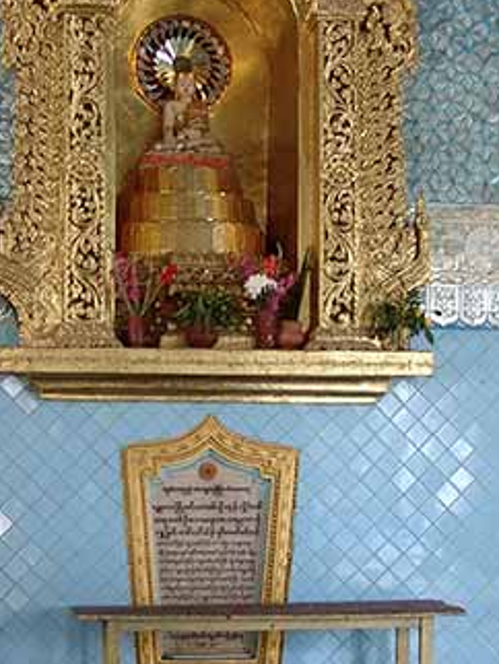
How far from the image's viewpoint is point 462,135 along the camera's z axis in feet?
30.2

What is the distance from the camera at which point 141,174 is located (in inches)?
361

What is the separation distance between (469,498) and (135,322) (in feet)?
6.18

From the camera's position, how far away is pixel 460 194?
9.19m

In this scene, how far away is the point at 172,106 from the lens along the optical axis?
9.26 meters

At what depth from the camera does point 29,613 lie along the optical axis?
28.3 ft

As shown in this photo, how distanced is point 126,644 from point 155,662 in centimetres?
16

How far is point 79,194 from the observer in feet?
28.3

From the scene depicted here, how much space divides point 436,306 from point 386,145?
0.84m

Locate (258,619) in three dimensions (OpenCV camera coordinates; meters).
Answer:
(0.04, 1.29, 8.21)

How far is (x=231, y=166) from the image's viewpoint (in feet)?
30.9

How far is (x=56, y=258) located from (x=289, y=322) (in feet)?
3.85

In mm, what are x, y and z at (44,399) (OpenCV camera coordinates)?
(-978, 320, 8674)

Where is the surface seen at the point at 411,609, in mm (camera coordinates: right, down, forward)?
(739, 1272, 8467)

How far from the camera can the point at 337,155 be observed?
8874mm

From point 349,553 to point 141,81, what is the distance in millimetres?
2625

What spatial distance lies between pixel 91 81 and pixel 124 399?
5.01 ft

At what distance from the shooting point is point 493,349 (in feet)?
30.2
